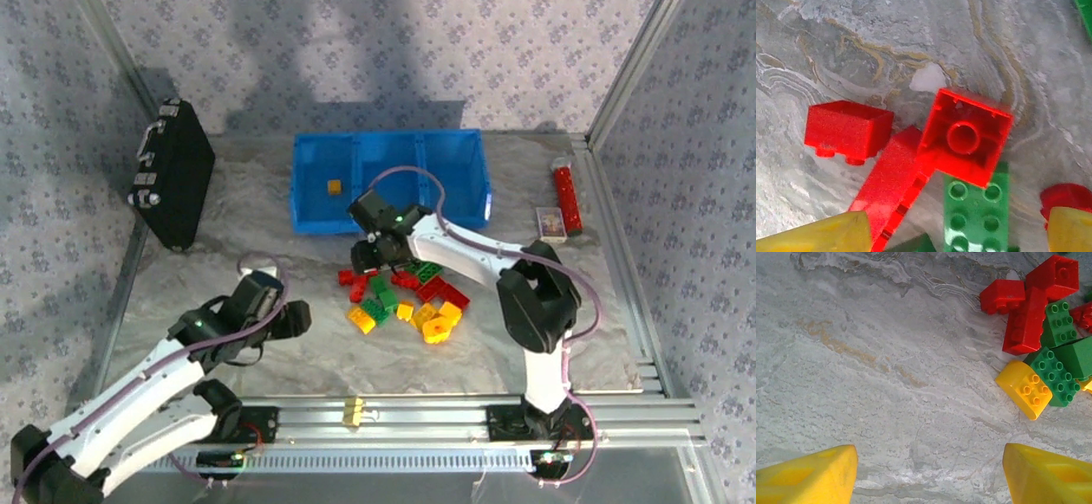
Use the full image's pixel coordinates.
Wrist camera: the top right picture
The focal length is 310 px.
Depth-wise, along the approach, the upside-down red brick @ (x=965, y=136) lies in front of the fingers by 4 centimetres.
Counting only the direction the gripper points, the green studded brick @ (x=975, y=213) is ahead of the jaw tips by 4 centimetres.
